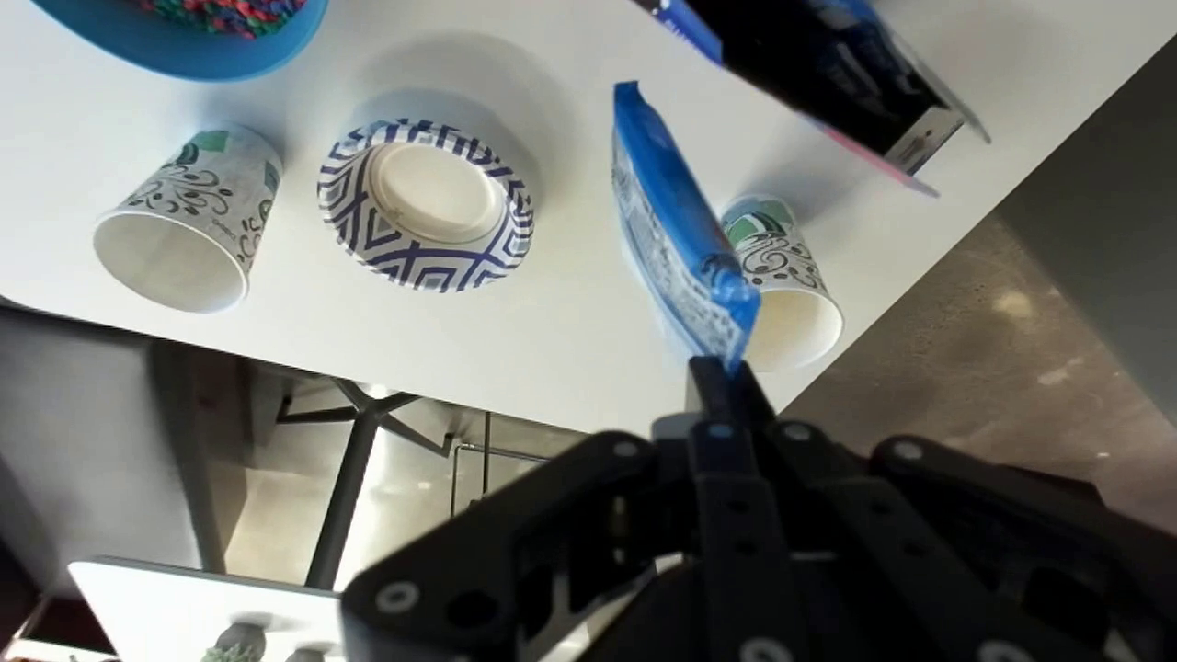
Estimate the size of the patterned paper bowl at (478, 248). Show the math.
Physical span ≈ 14.7 cm
Edges: (319, 177), (531, 233)
Span in the image = √((531 - 319)² + (233 - 177)²) = 219 px
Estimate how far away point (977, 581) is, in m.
0.080
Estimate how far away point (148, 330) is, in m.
0.653
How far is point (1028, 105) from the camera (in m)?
0.441
